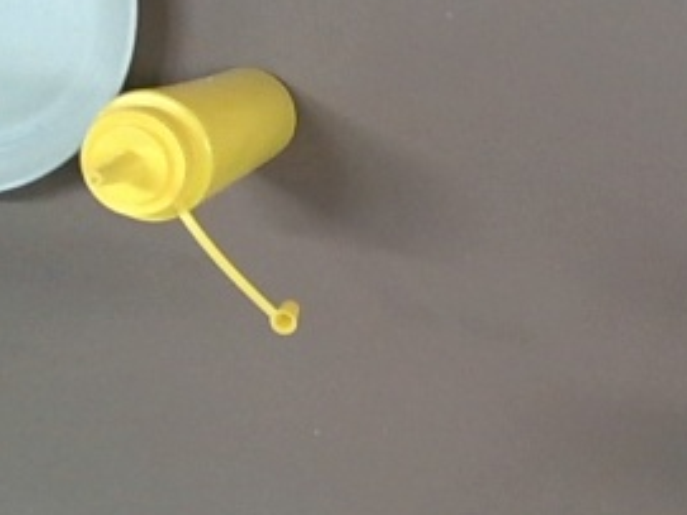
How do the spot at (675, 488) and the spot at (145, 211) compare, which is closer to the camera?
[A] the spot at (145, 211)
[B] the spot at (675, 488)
A
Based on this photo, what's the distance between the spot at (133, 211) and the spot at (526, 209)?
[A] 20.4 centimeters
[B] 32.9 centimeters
A
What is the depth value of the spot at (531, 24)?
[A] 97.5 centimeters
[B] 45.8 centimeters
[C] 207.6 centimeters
B
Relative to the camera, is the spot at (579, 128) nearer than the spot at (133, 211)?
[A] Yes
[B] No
B
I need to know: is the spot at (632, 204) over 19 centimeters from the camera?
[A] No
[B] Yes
B
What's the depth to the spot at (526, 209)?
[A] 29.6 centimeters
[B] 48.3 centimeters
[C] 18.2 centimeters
B
